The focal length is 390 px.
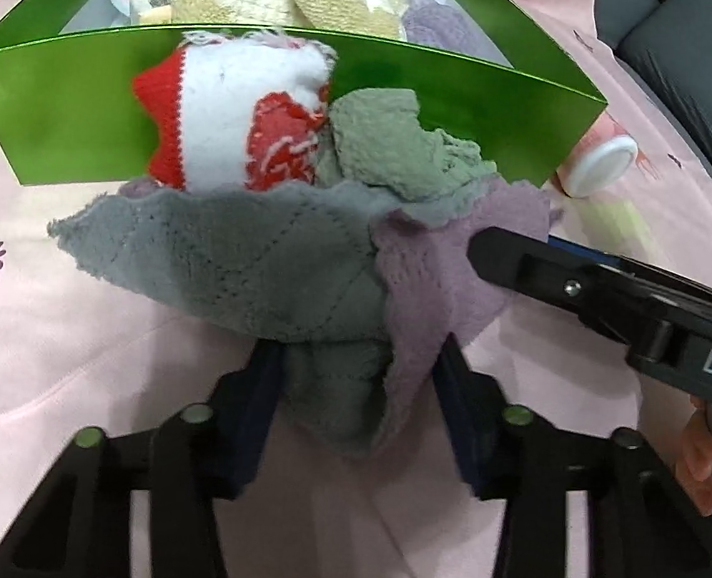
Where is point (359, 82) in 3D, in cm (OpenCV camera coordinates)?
(0.1, -6.8, 11.3)

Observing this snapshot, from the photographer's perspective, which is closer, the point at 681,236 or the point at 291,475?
the point at 291,475

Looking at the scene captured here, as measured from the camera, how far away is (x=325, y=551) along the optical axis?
0.094 m

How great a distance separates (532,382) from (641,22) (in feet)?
3.278

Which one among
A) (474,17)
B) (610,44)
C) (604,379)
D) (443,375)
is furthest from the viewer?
(610,44)

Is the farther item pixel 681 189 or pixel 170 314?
pixel 681 189

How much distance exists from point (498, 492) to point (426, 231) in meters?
0.076

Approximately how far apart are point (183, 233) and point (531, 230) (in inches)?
4.67

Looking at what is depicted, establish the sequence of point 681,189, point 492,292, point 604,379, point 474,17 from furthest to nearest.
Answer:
point 681,189
point 474,17
point 604,379
point 492,292

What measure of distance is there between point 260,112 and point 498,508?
0.142 metres

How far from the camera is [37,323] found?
3.97 inches

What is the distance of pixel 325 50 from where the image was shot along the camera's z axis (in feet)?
0.289

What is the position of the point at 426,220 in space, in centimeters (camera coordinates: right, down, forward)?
(2.1, -2.1, 11.4)

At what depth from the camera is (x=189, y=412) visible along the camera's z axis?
0.077 m

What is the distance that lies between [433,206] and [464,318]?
0.038 meters

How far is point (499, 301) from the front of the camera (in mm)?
129

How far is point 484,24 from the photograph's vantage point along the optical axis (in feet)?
0.688

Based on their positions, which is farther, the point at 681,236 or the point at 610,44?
the point at 610,44

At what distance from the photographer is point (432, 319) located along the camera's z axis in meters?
0.107

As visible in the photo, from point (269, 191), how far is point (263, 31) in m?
0.046

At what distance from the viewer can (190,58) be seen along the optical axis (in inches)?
2.96

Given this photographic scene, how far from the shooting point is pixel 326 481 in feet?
0.345

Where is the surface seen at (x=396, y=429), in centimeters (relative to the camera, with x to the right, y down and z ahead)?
(1.1, 4.1, 10.5)
